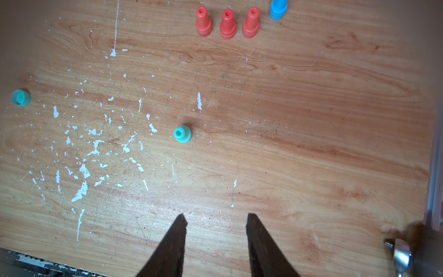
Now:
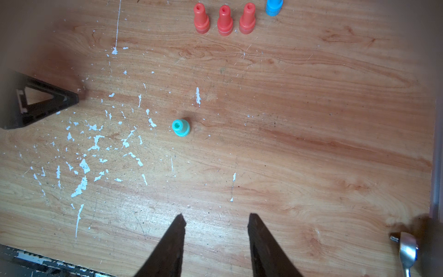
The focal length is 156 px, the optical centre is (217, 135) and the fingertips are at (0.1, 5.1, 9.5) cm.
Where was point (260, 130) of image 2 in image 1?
[261, 137]
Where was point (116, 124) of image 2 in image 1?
[116, 128]
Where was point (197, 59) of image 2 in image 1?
[199, 63]
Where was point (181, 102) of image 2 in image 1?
[182, 107]
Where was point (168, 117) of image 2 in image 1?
[168, 123]
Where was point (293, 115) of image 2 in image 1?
[295, 122]
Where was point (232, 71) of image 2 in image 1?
[234, 77]
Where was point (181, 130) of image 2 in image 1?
[183, 137]
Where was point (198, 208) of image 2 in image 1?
[199, 214]
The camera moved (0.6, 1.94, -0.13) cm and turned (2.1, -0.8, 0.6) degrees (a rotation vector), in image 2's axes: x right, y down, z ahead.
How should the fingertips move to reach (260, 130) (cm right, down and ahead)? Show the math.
Same point in image 1: (261, 137)
Lens distortion: small
With the camera's turn undone = (261, 137) rotated by (-2.1, 0.8, -0.6) degrees = (263, 142)
Shift in y = 142 − 130 = 12 px
Pixels from centre = 142 − 135 = 7 px
Depth = (focal length × move down − pixels from centre × move ahead) / shift = (156 × 1.94 − 7 × (-0.13)) / 12 = (302.64 − (-0.91)) / 12 = 303.55 / 12 = 25.3 cm
Right of the camera = (x − centre x) × depth / focal length = (260 − 217) × 25.3 / 156 = 7.0 cm
Down from the camera = (y − centre y) × depth / focal length = (130 − 135) × 25.3 / 156 = -0.8 cm
Offset = (right, down, depth) − fingertips = (7.0, -0.8, 25.3) − (0.1, 5.1, 9.5) = (6.9, -5.9, 15.8) cm
Between the fingers? no
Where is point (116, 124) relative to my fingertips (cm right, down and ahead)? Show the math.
Same point in image 1: (116, 128)
Lens distortion: small
With the camera's turn undone = (116, 128) rotated by (-2.1, 0.8, -0.6) degrees = (119, 135)
Shift in y = 135 − 124 = 11 px
Pixels from centre = 135 − 135 = 0 px
Depth = (focal length × move down − pixels from centre × move ahead) / shift = (156 × 1.94 − 0 × (-0.13)) / 11 = (302.64 − 0) / 11 = 302.64 / 11 = 27.5 cm
Right of the camera ≈ -17.7 cm
Down from the camera ≈ -1.8 cm
Offset = (right, down, depth) − fingertips = (-17.7, -1.8, 27.5) − (0.1, 5.1, 9.5) = (-17.8, -6.9, 18.0) cm
Between the fingers? no
